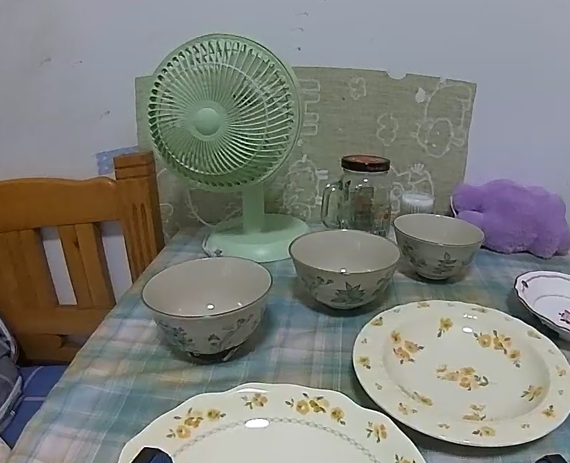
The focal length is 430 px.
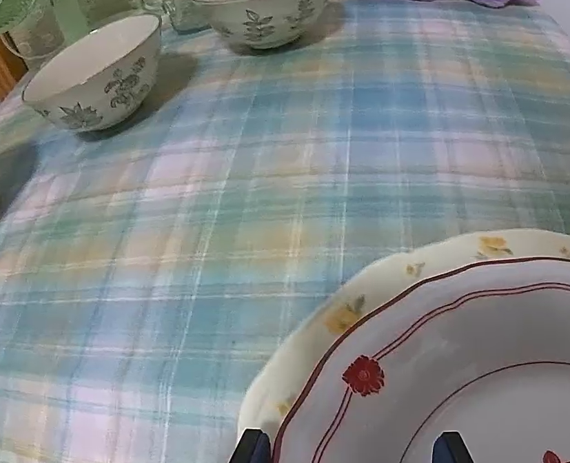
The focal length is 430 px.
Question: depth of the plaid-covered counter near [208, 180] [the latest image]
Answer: 262 mm

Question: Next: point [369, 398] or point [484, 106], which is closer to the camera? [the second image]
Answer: Point [369, 398]

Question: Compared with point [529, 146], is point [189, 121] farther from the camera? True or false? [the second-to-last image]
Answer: False

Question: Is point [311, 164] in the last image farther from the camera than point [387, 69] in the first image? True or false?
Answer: False

